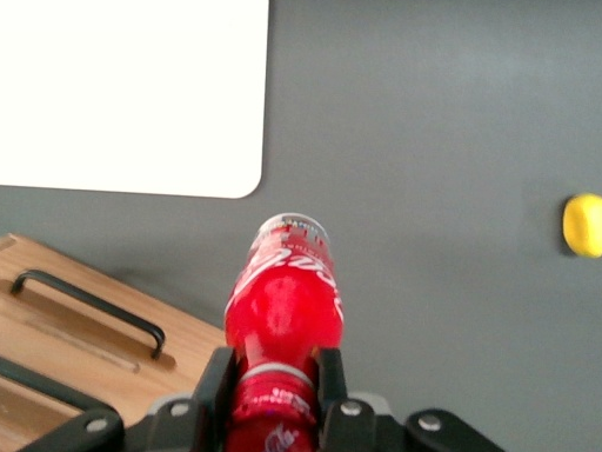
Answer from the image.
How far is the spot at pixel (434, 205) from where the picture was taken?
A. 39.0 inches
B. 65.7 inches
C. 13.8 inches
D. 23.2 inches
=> D
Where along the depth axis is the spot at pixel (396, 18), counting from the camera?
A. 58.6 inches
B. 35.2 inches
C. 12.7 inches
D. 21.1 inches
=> D
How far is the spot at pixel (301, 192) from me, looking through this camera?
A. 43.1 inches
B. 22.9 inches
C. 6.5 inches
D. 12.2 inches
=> B
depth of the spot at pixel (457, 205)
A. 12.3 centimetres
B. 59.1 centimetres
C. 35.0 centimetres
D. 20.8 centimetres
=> B
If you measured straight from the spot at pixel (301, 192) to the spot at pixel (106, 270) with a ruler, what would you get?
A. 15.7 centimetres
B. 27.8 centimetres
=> B
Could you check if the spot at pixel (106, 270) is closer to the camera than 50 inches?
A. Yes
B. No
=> A
